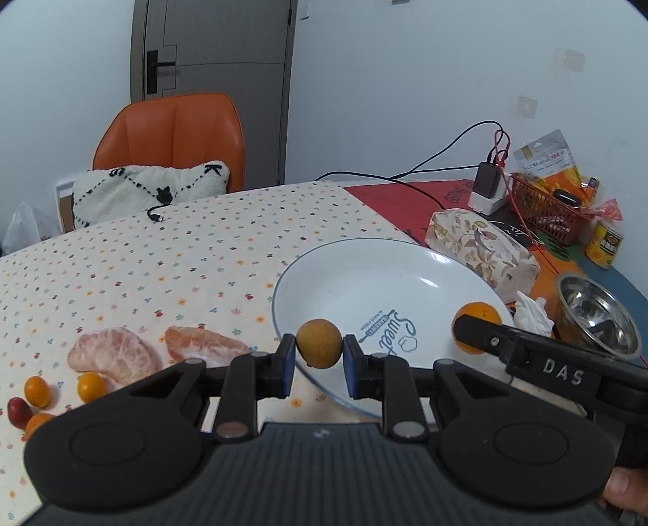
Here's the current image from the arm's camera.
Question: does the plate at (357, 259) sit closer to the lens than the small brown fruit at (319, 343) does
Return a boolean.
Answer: False

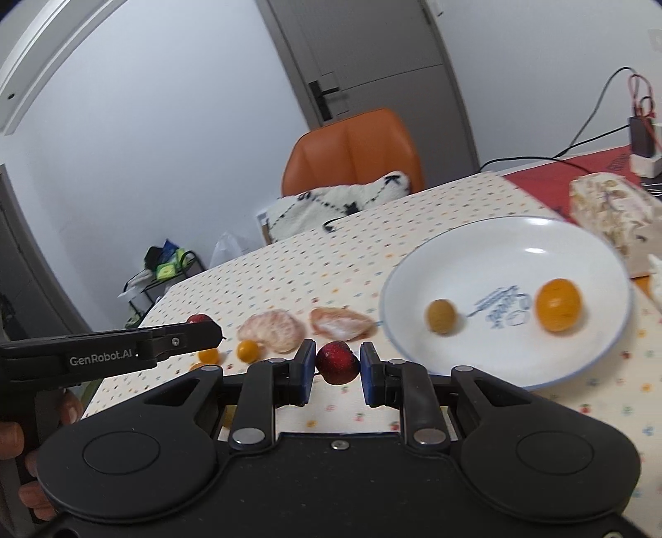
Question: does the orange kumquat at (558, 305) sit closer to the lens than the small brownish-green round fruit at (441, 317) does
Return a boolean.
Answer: True

